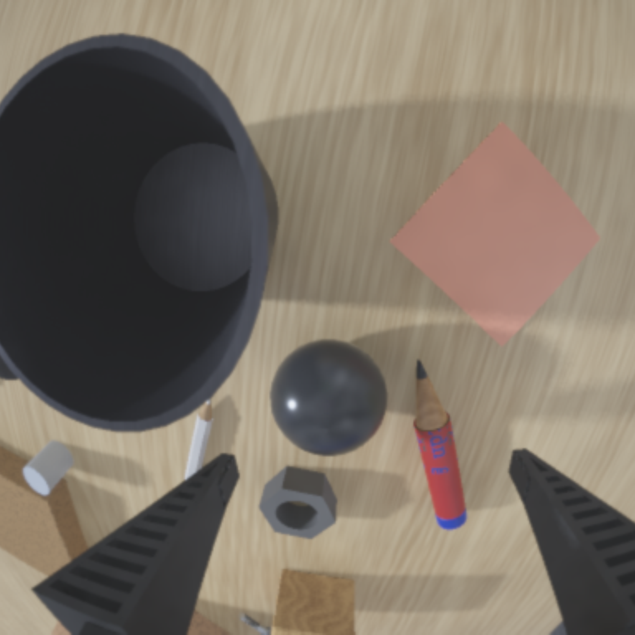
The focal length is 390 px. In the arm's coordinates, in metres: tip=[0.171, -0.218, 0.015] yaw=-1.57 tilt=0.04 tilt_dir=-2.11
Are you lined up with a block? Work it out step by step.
Block: at (315, 606)
Spot straight below the gripper: (369, 403)
Error right in the picture ≈ -0.034 m
Error up in the picture ≈ -0.125 m
Picture right, in the arm's axes = (cos(yaw), sin(yaw)) = (cos(-1.57), sin(-1.57)) = (0.001, -1.000)
Picture up, in the arm's axes = (-sin(yaw), cos(yaw)) = (1.000, 0.001)
Move = error right × picture right + error up × picture up = -0.034 × (0.001, -1.000) + (-0.125) × (1.000, 0.001) = (-0.125, 0.034) m
Goal = tip + move = (0.171, -0.218) + (-0.125, 0.034) = (0.046, -0.184) m
Length of the move = √((-0.125)² + 0.034²) = 0.130 m
Lined up (within 0.02 m)? 0.130 ≥ 0.02, so no
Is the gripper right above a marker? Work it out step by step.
Marker: at (439, 453)
Spot straight below the gripper: (369, 403)
Error right in the picture ≈ 0.029 m
Error up in the picture ≈ -0.017 m
Picture right, in the arm's axes = (cos(yaw), sin(yaw)) = (cos(-1.57), sin(-1.57)) = (0.001, -1.000)
Picture up, in the arm's axes = (-sin(yaw), cos(yaw)) = (1.000, 0.001)
Move = error right × picture right + error up × picture up = 0.029 × (0.001, -1.000) + (-0.017) × (1.000, 0.001) = (-0.017, -0.029) m
Goal = tip + move = (0.171, -0.218) + (-0.017, -0.029) = (0.154, -0.247) m
Length of the move = √((-0.017)² + (-0.029)²) = 0.034 m
Lined up (within 0.02 m)? 0.034 ≥ 0.02, so no
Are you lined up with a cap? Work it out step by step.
Cap: at (48, 467)
Spot straight below the gripper: (369, 403)
Error right in the picture ≈ -0.179 m
Error up in the picture ≈ -0.036 m
Picture right, in the arm's axes = (cos(yaw), sin(yaw)) = (cos(-1.57), sin(-1.57)) = (0.001, -1.000)
Picture up, in the arm's axes = (-sin(yaw), cos(yaw)) = (1.000, 0.001)
Move = error right × picture right + error up × picture up = -0.179 × (0.001, -1.000) + (-0.036) × (1.000, 0.001) = (-0.036, 0.179) m
Goal = tip + move = (0.171, -0.218) + (-0.036, 0.179) = (0.135, -0.039) m
Length of the move = √((-0.036)² + 0.179²) = 0.183 m
Lined up (within 0.02 m)? 0.183 ≥ 0.02, so no
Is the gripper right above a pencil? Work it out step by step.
Pencil: at (199, 439)
Spot straight below the gripper: (369, 403)
Error right in the picture ≈ -0.078 m
Error up in the picture ≈ -0.015 m
Picture right, in the arm's axes = (cos(yaw), sin(yaw)) = (cos(-1.57), sin(-1.57)) = (0.001, -1.000)
Picture up, in the arm's axes = (-sin(yaw), cos(yaw)) = (1.000, 0.001)
Move = error right × picture right + error up × picture up = -0.078 × (0.001, -1.000) + (-0.015) × (1.000, 0.001) = (-0.015, 0.078) m
Goal = tip + move = (0.171, -0.218) + (-0.015, 0.078) = (0.156, -0.140) m
Length of the move = √((-0.015)² + 0.078²) = 0.079 m
Lined up (within 0.02 m)? 0.079 ≥ 0.02, so no
